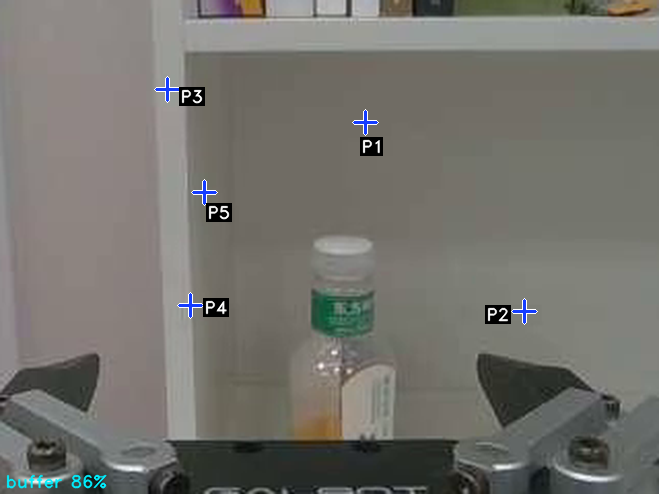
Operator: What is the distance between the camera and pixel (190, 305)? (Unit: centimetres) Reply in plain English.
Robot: 49.8 centimeters, roughly.
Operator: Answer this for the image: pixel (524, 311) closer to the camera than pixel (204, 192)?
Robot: no
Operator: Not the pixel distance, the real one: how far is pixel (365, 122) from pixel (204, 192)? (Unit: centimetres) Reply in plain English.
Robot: approx 20.4 centimeters
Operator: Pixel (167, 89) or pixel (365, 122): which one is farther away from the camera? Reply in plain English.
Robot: Pixel (365, 122).
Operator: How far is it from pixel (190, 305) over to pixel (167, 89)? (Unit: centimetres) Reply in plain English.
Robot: 13.4 centimeters or so.
